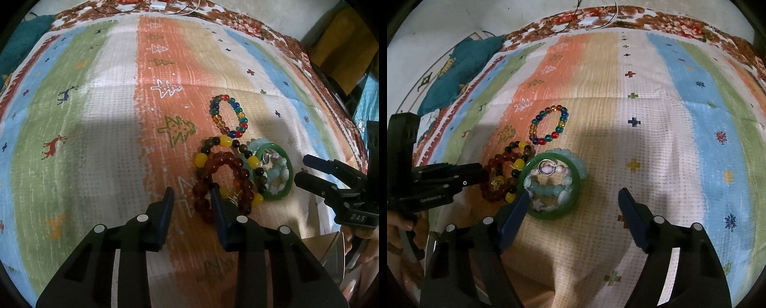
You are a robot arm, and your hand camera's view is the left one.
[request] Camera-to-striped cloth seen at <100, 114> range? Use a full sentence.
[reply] Looking through the camera, the striped cloth seen at <100, 114> is about 13.4 centimetres away.
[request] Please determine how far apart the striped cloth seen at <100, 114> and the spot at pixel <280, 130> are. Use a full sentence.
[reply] A string stretched from the striped cloth seen at <100, 114> to the spot at pixel <280, 130> would measure 26.4 centimetres.
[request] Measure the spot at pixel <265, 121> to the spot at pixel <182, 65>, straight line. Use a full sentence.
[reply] A straight line from the spot at pixel <265, 121> to the spot at pixel <182, 65> would be 16.4 centimetres long.
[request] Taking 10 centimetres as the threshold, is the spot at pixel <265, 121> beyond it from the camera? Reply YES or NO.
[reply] YES
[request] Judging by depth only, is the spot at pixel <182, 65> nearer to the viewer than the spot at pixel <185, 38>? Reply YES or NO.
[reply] YES
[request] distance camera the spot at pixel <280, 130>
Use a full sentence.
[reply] The camera's distance to the spot at pixel <280, 130> comes out to 21.2 centimetres.
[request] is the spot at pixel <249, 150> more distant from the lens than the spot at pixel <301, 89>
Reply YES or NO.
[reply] NO
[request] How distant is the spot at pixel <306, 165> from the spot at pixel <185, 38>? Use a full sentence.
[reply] The vector from the spot at pixel <185, 38> to the spot at pixel <306, 165> has a length of 36.6 centimetres.
